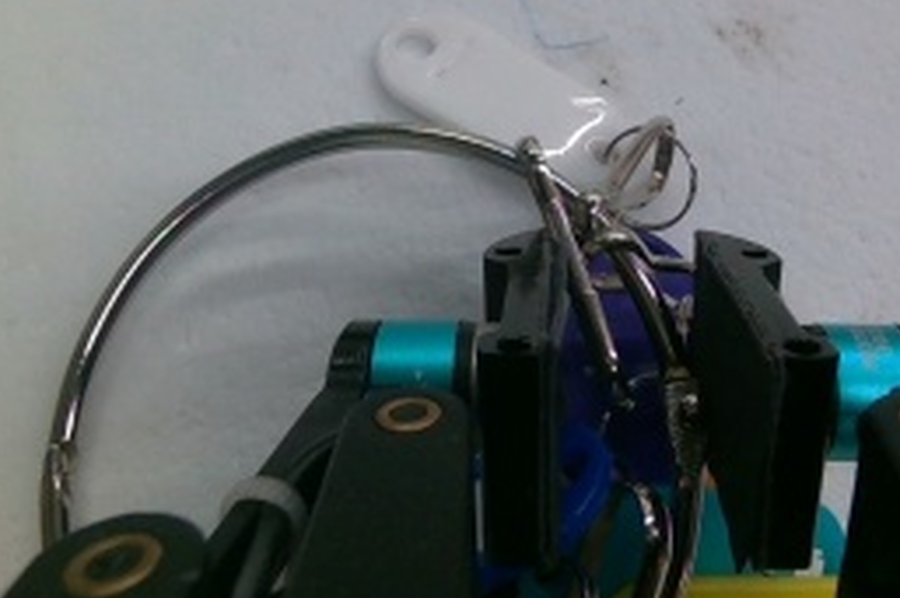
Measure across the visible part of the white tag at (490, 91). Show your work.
Actual size ≈ 4.4 cm
Endpoints: (382, 34), (592, 146)
Size in the image = √((592 − 382)² + (146 − 34)²) = 238 px
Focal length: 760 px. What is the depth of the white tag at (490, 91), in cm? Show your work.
Distance from the camera = focal length × actual size ÷ size in the image = 760 × 4.4 ÷ 238 = 14.1 cm
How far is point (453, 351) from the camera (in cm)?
8.3
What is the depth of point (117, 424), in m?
0.109
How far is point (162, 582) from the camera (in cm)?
5.3
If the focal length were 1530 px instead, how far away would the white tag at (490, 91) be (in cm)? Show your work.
Distance from the camera = focal length × actual size ÷ size in the image = 1530 × 4.4 ÷ 238 = 28.3 cm
